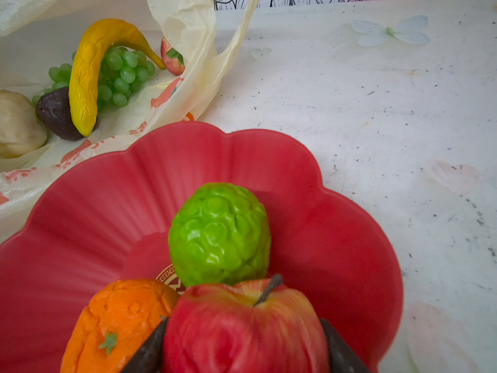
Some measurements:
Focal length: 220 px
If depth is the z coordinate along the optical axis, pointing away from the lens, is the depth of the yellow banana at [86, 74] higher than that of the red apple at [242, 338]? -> Yes
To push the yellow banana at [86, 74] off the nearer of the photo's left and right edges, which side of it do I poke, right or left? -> Right
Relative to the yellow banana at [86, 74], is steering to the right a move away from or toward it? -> Away from
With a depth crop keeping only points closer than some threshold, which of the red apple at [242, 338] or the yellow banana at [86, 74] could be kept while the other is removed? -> The red apple
